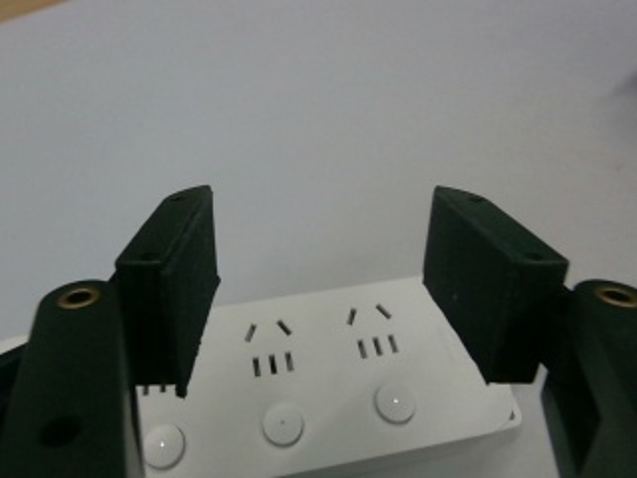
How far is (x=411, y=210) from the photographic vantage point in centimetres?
25.8

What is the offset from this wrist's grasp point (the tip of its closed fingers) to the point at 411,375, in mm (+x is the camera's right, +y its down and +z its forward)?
(37, 57, 60)

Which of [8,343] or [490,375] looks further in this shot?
[8,343]

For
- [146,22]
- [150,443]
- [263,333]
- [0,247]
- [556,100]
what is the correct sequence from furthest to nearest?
[146,22], [556,100], [0,247], [263,333], [150,443]

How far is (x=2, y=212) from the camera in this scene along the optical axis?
239 mm

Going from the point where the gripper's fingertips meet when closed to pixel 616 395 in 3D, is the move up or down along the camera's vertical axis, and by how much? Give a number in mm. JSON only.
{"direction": "down", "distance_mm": 26}

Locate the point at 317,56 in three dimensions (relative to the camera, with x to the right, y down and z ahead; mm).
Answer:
(-1, -146, 346)

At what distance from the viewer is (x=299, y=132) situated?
292mm

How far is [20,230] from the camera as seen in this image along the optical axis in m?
0.232

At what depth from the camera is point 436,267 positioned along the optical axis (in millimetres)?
110

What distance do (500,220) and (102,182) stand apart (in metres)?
0.237

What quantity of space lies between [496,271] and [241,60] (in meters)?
0.308

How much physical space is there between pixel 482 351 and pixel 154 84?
0.307 metres

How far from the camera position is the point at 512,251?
0.083 meters

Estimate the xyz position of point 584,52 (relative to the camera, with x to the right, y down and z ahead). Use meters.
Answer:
(0.219, -0.154, 0.369)

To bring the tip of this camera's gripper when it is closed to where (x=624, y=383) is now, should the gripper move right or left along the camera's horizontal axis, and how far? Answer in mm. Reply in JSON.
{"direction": "right", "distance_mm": 43}

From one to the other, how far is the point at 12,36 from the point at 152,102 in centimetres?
15.8

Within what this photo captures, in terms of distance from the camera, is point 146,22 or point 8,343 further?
point 146,22

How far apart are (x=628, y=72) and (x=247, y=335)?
0.369 metres

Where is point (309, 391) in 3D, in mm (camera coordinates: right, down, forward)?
(-4, 57, 162)

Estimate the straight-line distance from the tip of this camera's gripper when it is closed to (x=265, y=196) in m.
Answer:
0.154

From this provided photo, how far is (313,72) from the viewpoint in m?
0.333

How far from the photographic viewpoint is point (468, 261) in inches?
3.72

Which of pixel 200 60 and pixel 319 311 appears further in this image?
pixel 200 60

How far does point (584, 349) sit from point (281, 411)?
11.0 cm

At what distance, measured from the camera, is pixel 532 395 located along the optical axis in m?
0.198

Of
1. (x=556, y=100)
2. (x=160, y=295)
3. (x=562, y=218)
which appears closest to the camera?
(x=160, y=295)
